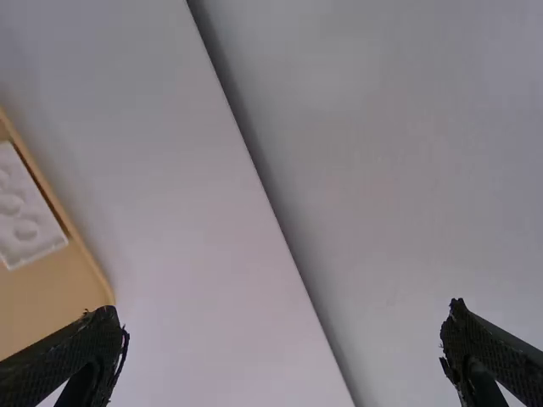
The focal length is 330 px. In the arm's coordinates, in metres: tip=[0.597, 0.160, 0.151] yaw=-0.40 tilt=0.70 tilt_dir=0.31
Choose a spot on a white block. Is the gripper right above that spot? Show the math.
White block: pixel (30, 232)
Where the gripper would land: (152, 251)
Gap right in the picture ≈ -0.070 m
Gap up in the picture ≈ 0.018 m
Picture right, in the arm's axes = (cos(yaw), sin(yaw)) = (cos(-0.40), sin(-0.40)) = (0.921, -0.389)
Picture up, in the arm's axes = (-sin(yaw), cos(yaw)) = (0.389, 0.921)
Move = gap right · picture right + gap up · picture up = -0.070 · (0.921, -0.389) + 0.018 · (0.389, 0.921) = (-0.057, 0.044) m
New position = tip + move = (0.597, 0.160) + (-0.057, 0.044) = (0.540, 0.204) m
Length of the move = √((-0.057)² + 0.044²) = 0.072 m
Lined up (within 0.02 m)? 0.072 ≥ 0.02, so no
